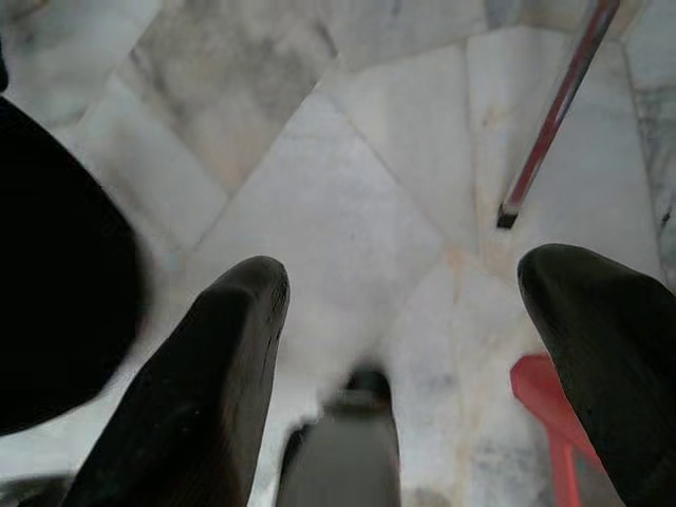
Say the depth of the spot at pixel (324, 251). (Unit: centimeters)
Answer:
The depth is 64.4 cm.
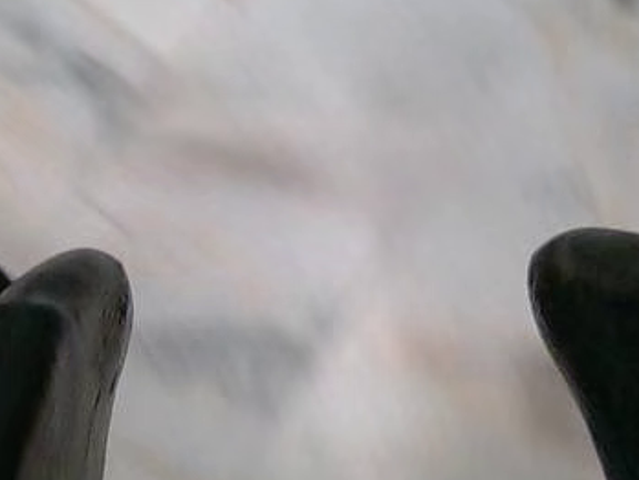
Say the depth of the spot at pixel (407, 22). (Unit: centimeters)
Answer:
The depth is 85.3 cm.
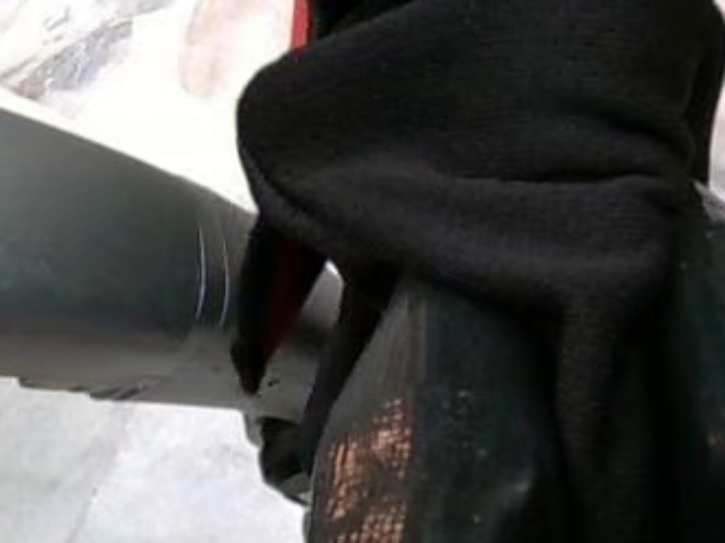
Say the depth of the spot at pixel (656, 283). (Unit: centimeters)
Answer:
The depth is 6.3 cm.
